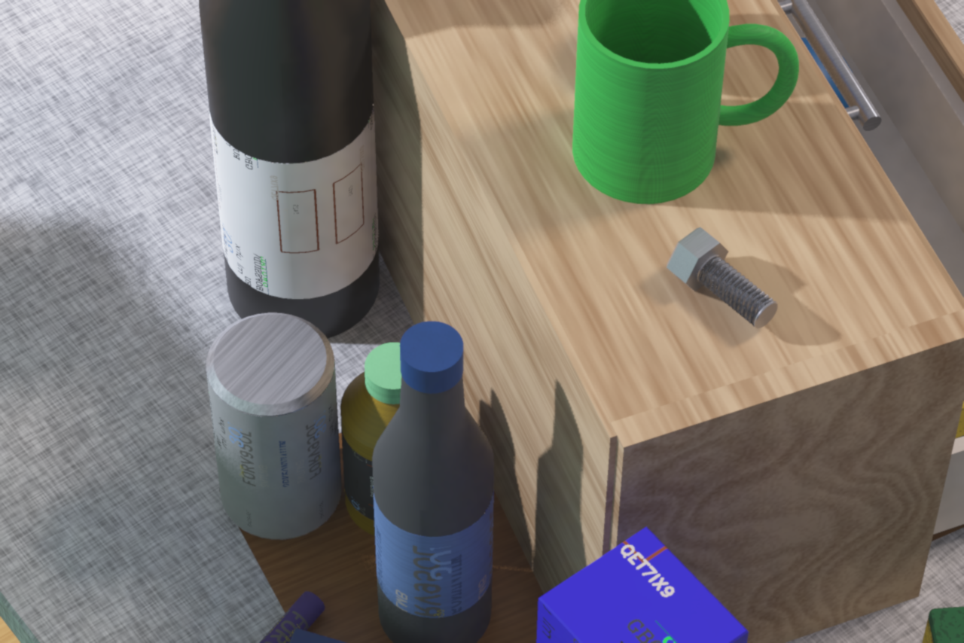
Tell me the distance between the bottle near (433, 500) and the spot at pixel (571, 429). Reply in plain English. Roughly 0.08 m.
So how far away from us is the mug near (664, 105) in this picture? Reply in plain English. Approximately 1.37 m.
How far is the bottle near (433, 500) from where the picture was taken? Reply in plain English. Close to 1.43 m.
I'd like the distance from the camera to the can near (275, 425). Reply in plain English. About 1.50 m.
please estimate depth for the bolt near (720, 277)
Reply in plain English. 1.38 m from the camera.
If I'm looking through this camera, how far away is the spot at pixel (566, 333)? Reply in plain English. I'd say 1.38 m.
